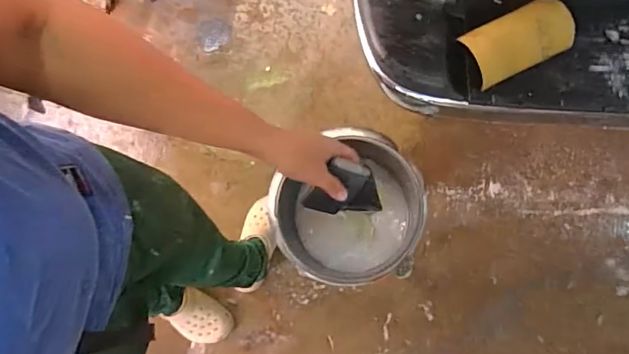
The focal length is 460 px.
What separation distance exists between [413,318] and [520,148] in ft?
2.017

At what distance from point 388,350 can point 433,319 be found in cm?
15.7

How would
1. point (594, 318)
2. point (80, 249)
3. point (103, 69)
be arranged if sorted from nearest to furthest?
point (103, 69), point (80, 249), point (594, 318)

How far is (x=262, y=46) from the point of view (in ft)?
5.020

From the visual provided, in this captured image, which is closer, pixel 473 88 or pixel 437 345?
pixel 473 88

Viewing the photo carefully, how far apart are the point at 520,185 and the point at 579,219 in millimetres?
207

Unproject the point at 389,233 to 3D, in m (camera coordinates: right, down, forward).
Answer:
(0.137, 0.100, 0.814)

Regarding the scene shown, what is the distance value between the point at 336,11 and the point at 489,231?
0.873 metres

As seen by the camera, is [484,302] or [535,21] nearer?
[535,21]

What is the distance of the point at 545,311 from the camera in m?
1.251

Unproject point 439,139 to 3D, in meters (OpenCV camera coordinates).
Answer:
(0.402, -0.119, 1.418)

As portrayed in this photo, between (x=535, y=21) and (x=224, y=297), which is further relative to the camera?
(x=224, y=297)

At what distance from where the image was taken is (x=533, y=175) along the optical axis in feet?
4.414

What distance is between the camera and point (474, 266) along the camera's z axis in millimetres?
1319

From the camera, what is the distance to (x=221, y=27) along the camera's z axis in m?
1.549

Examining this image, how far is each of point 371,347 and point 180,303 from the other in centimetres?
54.4

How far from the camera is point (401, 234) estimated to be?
808mm

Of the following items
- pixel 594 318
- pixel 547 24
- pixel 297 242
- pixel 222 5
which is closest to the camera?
pixel 547 24

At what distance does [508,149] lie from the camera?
1364 millimetres

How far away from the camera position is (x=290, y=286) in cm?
139.2

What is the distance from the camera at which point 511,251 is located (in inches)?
51.75

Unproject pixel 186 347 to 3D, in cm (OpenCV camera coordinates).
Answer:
(-34.5, 47.4, 138.8)

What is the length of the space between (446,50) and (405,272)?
884 millimetres
